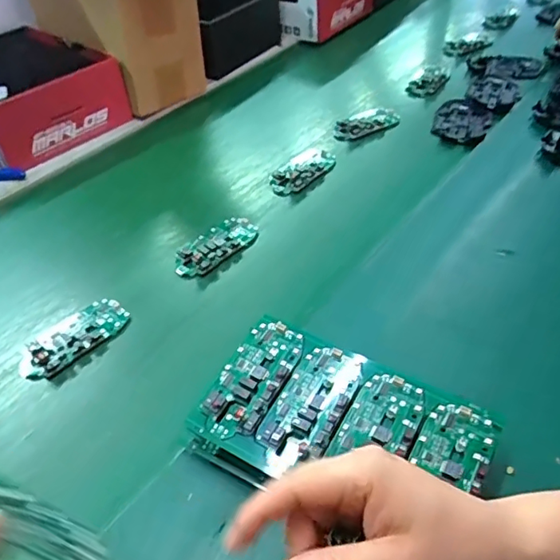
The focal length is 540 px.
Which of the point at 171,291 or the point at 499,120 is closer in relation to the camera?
the point at 171,291

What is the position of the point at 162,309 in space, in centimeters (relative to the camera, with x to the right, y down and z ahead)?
(-11.2, 2.8, 51.9)

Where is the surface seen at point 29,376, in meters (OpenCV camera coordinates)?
(-0.213, 0.082, 0.463)

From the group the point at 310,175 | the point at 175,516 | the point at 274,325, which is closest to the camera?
the point at 175,516

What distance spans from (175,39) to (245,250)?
350 millimetres

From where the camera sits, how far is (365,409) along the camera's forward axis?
0.377m

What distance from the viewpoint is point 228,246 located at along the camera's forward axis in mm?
564

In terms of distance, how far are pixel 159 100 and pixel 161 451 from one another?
1.723 ft

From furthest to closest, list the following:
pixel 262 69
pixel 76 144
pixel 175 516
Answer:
1. pixel 262 69
2. pixel 76 144
3. pixel 175 516

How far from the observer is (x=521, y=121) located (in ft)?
2.330

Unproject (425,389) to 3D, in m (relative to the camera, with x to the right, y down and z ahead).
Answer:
(0.102, 0.077, 0.381)

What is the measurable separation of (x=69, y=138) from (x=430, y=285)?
48.8 centimetres

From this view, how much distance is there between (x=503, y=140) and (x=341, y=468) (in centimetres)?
55.5

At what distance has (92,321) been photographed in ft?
1.634

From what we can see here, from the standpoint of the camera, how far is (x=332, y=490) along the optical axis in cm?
25.4

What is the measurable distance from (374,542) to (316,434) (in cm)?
11.6

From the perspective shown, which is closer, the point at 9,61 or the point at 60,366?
the point at 60,366

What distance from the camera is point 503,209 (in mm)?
595

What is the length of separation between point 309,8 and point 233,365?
70.1 cm

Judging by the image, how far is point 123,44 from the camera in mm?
692

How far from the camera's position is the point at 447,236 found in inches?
21.73

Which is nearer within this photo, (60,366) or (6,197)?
(60,366)

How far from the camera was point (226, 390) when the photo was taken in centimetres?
39.3
